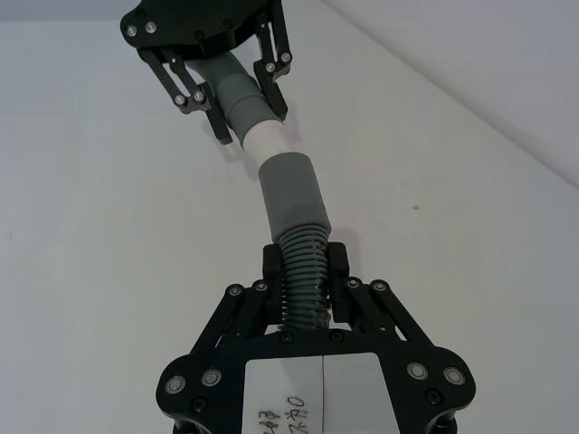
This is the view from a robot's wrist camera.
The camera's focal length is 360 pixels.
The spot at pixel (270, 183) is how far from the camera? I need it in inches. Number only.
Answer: 6.8
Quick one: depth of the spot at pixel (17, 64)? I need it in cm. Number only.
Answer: 38.3
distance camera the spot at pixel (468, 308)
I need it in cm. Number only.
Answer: 24.8
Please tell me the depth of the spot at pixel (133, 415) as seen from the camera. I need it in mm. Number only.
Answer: 204
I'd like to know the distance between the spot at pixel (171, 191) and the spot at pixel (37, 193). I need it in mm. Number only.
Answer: 112
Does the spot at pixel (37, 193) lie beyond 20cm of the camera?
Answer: Yes
